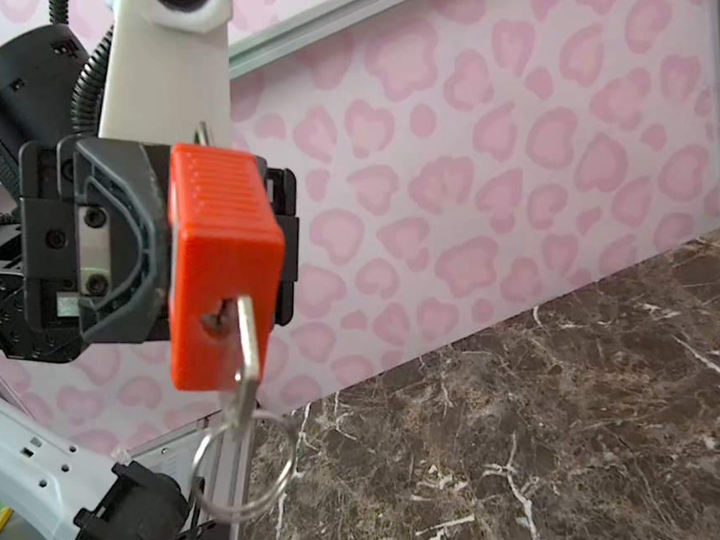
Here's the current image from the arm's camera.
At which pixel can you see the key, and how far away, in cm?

248,339, 11.5 centimeters

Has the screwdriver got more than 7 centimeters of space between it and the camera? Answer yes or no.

Screwdriver not found.

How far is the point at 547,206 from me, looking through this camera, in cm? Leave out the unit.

75.3

